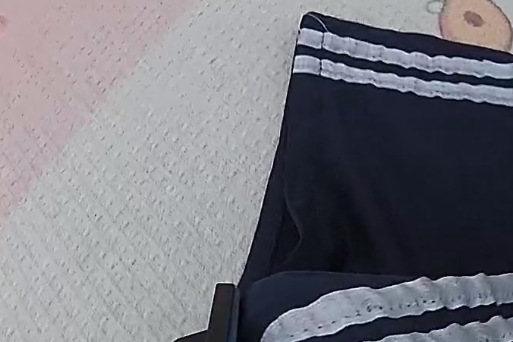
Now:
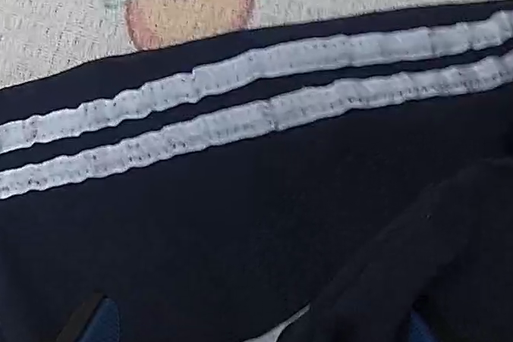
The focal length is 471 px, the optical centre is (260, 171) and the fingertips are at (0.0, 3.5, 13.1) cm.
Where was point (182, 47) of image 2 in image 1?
[475, 48]
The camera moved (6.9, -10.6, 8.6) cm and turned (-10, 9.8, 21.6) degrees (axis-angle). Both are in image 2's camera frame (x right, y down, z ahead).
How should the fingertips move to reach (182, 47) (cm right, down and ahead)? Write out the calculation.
Match in image 1: (475, 48)
Lens distortion: too large to triangulate
Depth by eye ≈ 16.1 cm
Right of the camera ≈ -2.8 cm
Down from the camera ≈ -4.4 cm
From the fingertips = (right, down, depth) - fingertips = (-2.8, -4.4, 16.1) - (0.0, 3.5, 13.1) = (-2.8, -7.9, 3.0) cm
Between the fingers? no
